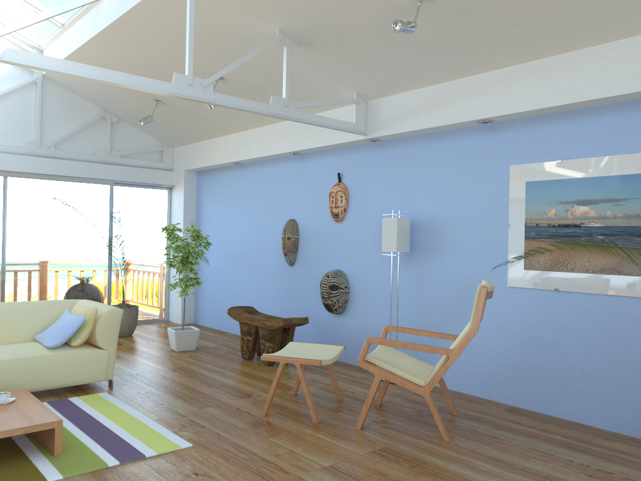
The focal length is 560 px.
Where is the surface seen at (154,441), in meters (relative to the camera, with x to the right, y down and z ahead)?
(-1.00, 1.20, 3.33)

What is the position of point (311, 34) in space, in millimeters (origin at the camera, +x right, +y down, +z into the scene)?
(-73, -1655, 4469)

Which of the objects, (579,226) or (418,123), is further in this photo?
(418,123)

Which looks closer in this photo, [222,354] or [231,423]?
[231,423]

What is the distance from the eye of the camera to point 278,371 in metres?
3.84

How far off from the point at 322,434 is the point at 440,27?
9.49ft

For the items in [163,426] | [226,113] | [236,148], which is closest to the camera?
[163,426]

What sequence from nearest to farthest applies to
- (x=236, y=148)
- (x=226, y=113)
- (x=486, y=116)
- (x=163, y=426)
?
(x=163, y=426), (x=486, y=116), (x=226, y=113), (x=236, y=148)

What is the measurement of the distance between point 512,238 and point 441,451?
1771mm

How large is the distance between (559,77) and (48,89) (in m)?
6.12

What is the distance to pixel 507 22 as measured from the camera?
12.1 ft

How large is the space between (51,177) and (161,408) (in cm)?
433

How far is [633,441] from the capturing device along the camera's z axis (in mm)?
3526

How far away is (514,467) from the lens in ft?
10.1

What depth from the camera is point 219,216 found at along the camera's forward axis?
24.8 ft

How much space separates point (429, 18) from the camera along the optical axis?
387cm

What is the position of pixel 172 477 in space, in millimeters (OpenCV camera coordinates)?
(-762, 1220, 2858)

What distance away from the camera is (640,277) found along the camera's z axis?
3591 mm

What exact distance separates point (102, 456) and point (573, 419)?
122 inches

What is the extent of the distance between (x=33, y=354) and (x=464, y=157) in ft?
12.2

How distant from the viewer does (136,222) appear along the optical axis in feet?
25.9

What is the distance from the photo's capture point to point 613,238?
3.72 metres

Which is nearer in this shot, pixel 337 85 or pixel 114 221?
pixel 337 85
